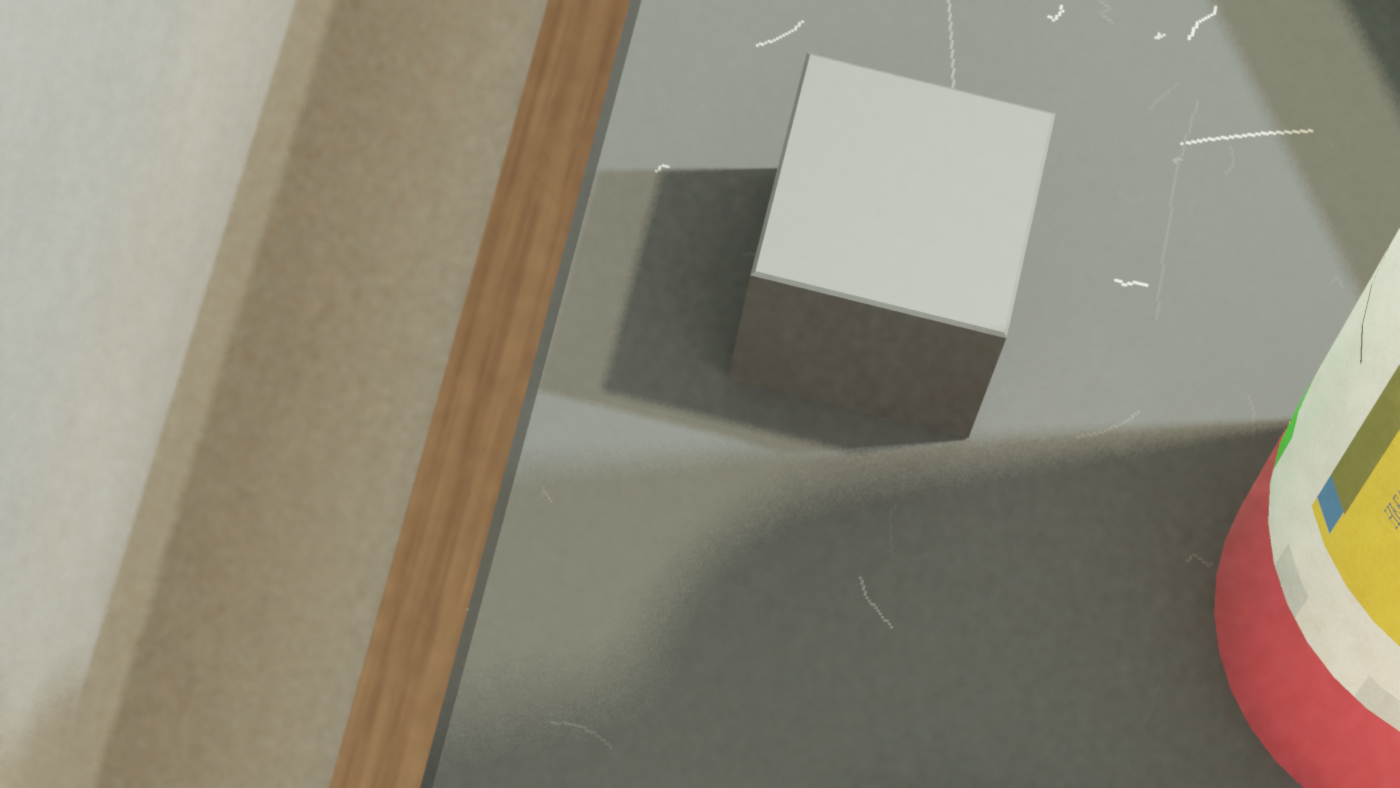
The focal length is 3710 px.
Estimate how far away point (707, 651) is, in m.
0.592
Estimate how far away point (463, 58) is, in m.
1.105
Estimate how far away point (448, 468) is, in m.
1.286
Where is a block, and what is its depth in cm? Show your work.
Location: (891, 245)
Edges: (853, 409), (932, 84)
Size in the image = sqrt((932 - 853)**2 + (409 - 84)**2) = 334 px
Actual size ~ 5.6 cm
Depth = focal length * actual size / size in the image = 3710 * 5.6 / 334 = 62.2 cm
